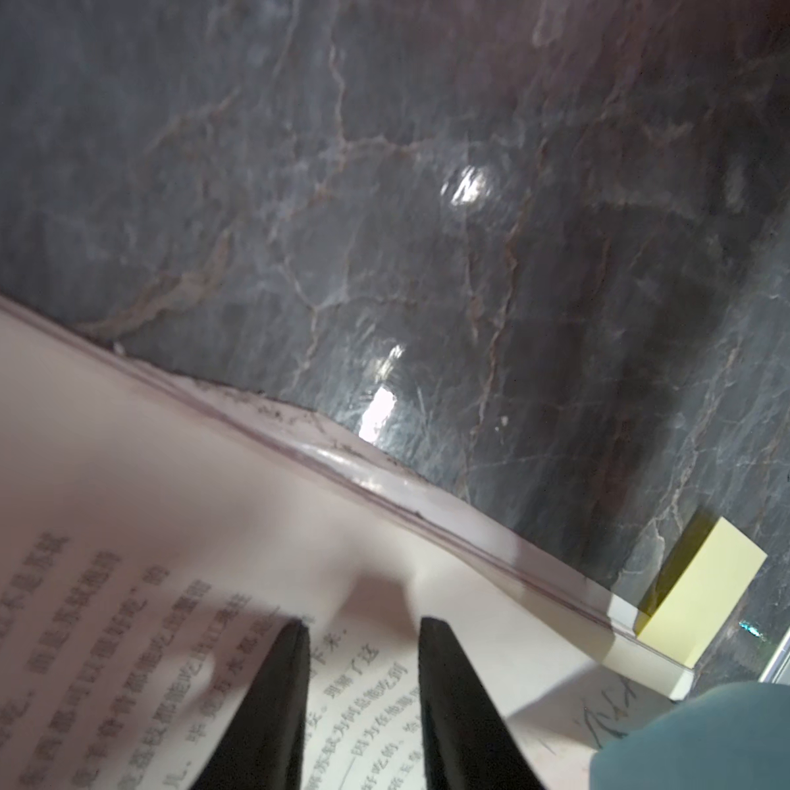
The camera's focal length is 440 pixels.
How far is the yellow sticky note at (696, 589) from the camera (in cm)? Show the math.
Real size ≈ 5.1 cm
Edge pixels: (658, 650), (735, 528)
Apparent size = √((735 − 658)² + (650 − 528)²) = 144 px
Distance = focal length × real size / apparent size = 440 × 5.1 / 144 = 15.6 cm
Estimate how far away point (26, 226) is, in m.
0.06
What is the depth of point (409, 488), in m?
0.10
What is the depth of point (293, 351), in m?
0.08
